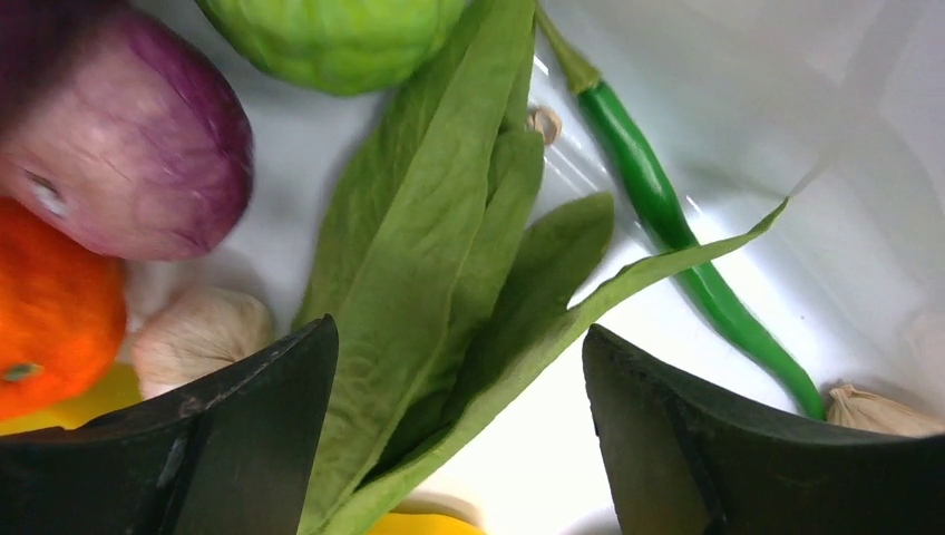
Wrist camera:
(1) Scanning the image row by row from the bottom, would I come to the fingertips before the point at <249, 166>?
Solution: Yep
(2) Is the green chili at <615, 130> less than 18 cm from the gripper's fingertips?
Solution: Yep
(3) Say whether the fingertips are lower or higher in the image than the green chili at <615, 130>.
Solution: Lower
